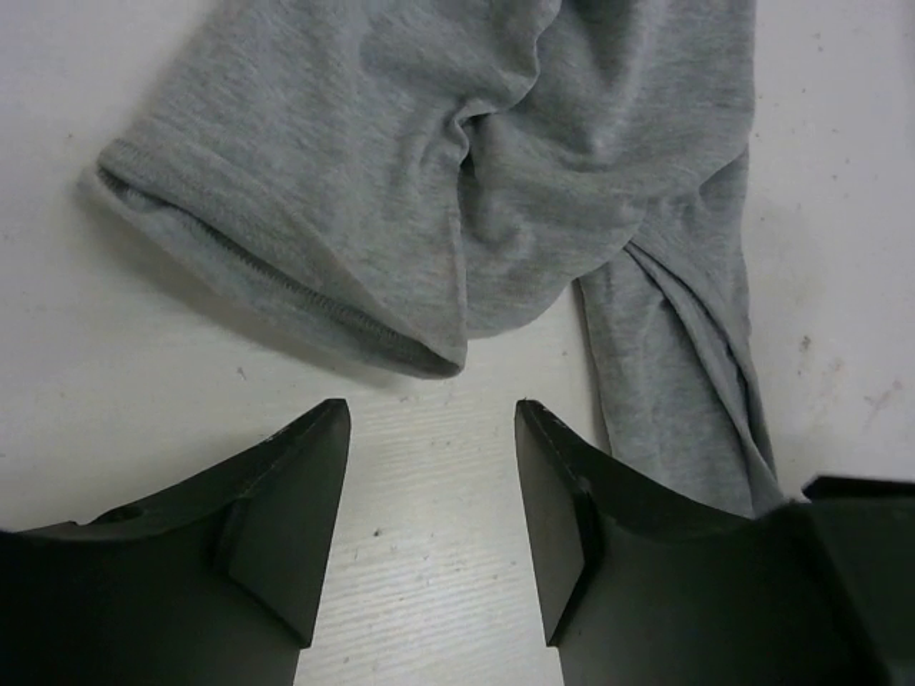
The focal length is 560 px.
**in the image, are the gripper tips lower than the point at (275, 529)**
no

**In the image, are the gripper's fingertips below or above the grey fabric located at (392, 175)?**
below

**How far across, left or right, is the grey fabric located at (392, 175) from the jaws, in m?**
0.014 metres to the left

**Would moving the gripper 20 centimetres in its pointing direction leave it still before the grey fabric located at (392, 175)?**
no

